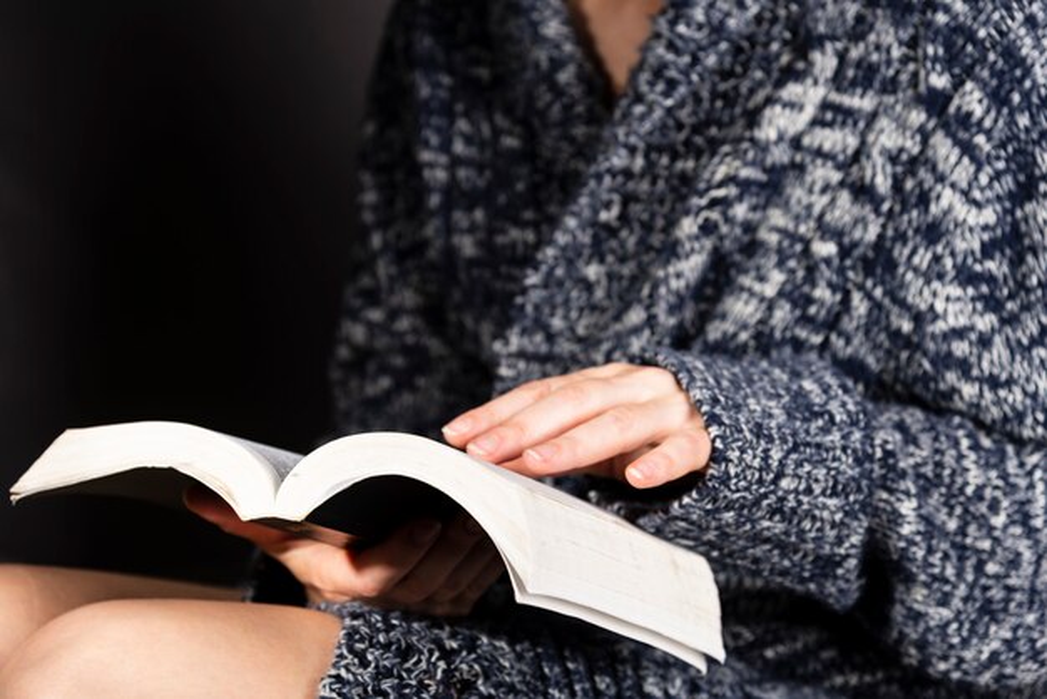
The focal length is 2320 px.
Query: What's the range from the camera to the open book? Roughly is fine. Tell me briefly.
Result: 999 mm, roughly.
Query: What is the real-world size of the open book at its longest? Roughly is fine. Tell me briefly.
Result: Maybe 280 mm.
